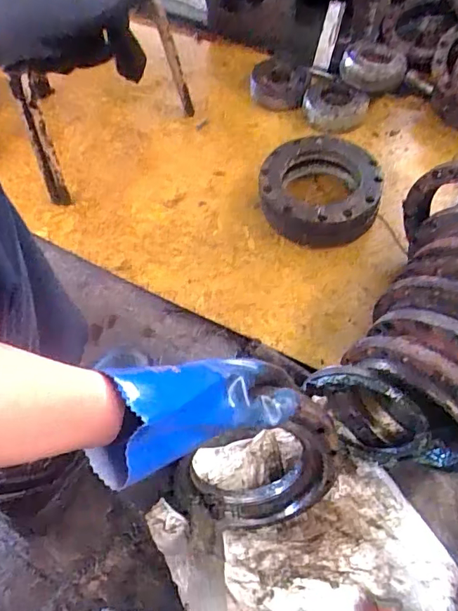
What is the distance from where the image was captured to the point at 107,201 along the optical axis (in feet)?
2.876

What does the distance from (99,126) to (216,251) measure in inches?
16.58

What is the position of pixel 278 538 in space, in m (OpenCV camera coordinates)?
(0.059, 0.276, 0.565)

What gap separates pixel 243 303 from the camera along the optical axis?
29.30 inches

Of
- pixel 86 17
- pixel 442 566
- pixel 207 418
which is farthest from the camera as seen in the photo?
pixel 86 17

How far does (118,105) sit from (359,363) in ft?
2.551

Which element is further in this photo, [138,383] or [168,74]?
[168,74]

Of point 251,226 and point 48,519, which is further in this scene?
point 251,226

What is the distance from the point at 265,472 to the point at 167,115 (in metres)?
0.730

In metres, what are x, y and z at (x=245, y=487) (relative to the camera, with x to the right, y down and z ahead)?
(0.020, 0.226, 0.591)

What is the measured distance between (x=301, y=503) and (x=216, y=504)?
0.101 metres

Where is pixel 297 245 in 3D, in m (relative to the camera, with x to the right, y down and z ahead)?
(0.116, -0.101, 0.804)

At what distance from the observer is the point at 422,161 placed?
0.885 m

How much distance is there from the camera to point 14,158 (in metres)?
0.916

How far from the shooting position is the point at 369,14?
0.943 meters

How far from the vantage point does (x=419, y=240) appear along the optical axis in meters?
0.647

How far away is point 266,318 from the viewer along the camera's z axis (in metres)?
0.726

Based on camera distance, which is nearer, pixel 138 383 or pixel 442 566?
pixel 138 383

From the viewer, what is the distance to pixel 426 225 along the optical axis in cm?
64.7

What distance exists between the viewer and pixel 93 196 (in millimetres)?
874

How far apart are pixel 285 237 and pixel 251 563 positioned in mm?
499

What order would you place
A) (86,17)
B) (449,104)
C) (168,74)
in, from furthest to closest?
(168,74), (449,104), (86,17)

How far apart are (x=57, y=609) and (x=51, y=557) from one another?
2.17 inches
